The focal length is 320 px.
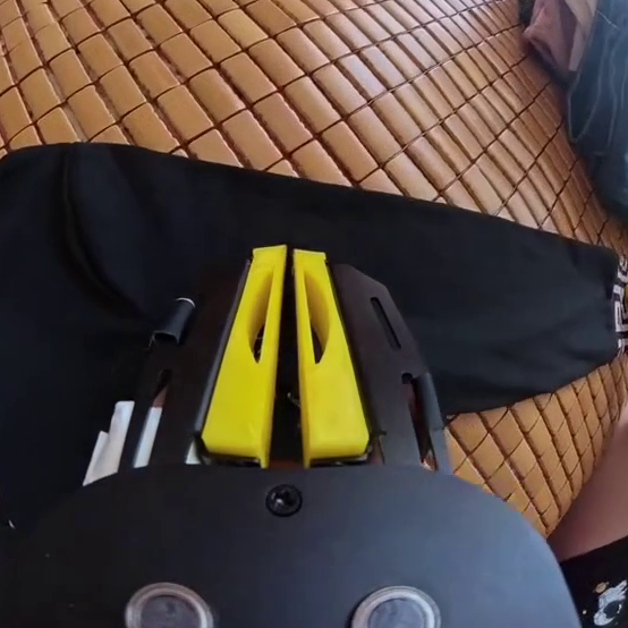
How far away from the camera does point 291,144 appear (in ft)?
0.554

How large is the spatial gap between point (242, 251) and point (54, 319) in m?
0.106

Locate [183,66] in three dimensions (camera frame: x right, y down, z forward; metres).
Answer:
(-0.082, -0.151, 0.148)

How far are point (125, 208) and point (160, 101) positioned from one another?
0.072 m

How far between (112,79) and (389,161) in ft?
0.615

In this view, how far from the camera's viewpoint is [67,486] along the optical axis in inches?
5.29

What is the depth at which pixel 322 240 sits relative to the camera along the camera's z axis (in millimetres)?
168

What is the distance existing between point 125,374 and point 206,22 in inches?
9.07

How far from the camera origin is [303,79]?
16.9 centimetres

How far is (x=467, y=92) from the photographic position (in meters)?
0.205

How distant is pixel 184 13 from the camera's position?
145 mm

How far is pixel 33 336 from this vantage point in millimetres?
129

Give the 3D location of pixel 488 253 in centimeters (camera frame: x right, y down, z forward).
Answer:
(11.7, -3.6, 19.4)

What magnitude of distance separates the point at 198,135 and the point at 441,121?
0.568 feet

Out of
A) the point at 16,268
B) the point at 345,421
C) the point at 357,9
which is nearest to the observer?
the point at 345,421

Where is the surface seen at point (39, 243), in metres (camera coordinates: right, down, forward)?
(-0.144, -0.030, 0.127)

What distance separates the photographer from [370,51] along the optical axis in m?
0.182

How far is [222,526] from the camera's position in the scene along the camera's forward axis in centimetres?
4.8

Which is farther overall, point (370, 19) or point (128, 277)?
point (370, 19)

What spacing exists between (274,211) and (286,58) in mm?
113

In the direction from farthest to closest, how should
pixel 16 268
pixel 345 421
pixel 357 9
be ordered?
pixel 357 9 > pixel 16 268 > pixel 345 421

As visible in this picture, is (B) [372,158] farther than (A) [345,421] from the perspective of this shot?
Yes

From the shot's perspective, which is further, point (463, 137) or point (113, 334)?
point (463, 137)
